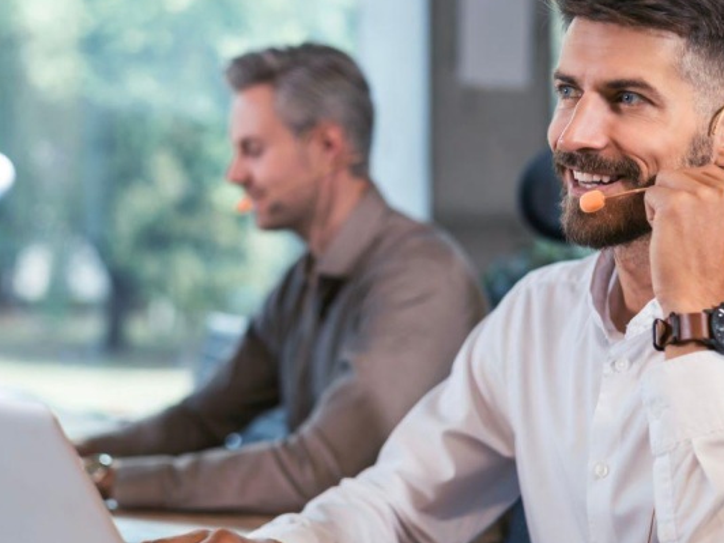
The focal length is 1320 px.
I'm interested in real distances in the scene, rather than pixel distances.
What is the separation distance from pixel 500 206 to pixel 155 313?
3.84 ft

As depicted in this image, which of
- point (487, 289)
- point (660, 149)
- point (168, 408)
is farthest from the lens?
point (487, 289)

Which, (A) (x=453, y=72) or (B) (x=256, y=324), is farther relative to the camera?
(A) (x=453, y=72)

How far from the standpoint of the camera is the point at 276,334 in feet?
8.61

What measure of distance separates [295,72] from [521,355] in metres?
1.09

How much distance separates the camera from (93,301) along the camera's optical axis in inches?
168

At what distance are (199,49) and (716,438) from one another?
3335 millimetres

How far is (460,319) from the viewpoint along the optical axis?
7.31 feet

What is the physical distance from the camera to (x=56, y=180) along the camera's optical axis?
417 centimetres

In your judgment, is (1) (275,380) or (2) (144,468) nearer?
(2) (144,468)

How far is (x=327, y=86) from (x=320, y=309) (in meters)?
0.45

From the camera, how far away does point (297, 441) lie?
203cm

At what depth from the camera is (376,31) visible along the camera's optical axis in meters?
4.22

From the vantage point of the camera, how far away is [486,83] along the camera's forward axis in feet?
13.5

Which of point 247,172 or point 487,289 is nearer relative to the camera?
point 247,172

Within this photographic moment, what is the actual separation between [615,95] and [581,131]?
2.1 inches

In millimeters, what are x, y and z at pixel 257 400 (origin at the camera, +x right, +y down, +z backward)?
(-211, 262, -2670)

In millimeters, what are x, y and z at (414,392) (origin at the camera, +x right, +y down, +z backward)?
(83, 193, -2109)

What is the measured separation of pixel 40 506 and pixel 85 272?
3.22m

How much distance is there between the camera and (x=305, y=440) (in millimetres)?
2028

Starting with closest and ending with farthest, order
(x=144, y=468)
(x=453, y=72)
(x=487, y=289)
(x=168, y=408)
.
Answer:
(x=144, y=468) < (x=168, y=408) < (x=487, y=289) < (x=453, y=72)

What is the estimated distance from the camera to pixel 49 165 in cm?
417

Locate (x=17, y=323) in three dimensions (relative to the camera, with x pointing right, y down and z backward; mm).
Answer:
(-1103, 165, -4190)
